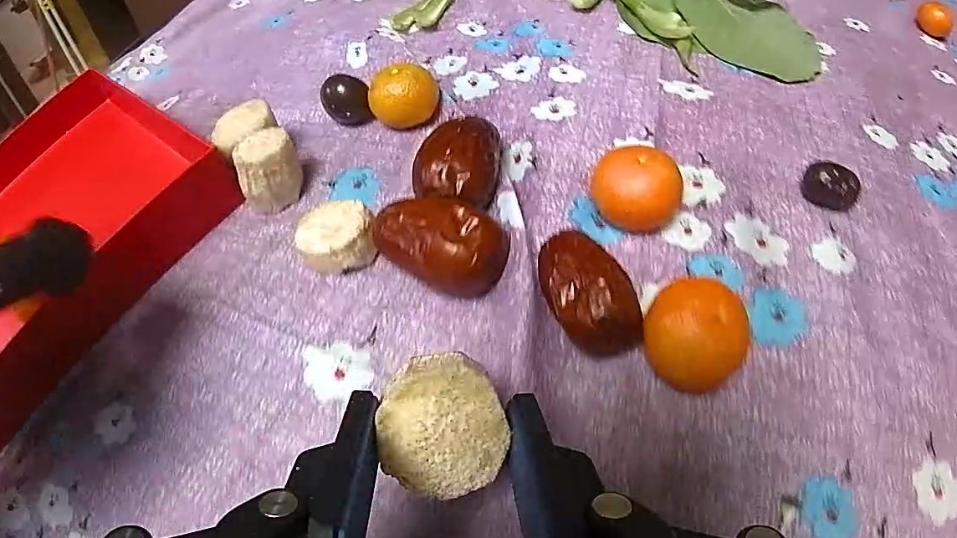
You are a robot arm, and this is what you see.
Question: Suppose the image is a map with north at the top. Is the beige round chunk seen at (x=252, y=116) north of the small orange seen at (x=698, y=331)?
Answer: yes

Question: Counting objects from the left edge of the photo, would the beige round chunk be counted before the tangerine seen at (x=405, y=94)?
Answer: yes

Question: If the arm was aimed at the beige round chunk but stopped at the small orange seen at (x=698, y=331), on which side of its target did it miss, right or left?
Answer: right

Question: Suppose someone at the camera is told the tangerine seen at (x=405, y=94) is rightward of the small orange seen at (x=698, y=331). Were they told the truth?
Answer: no

Question: Turn the image a quarter turn anticlockwise: which of the small orange seen at (x=698, y=331) or the tangerine seen at (x=405, y=94) is then nearer the right-hand edge?
Answer: the small orange

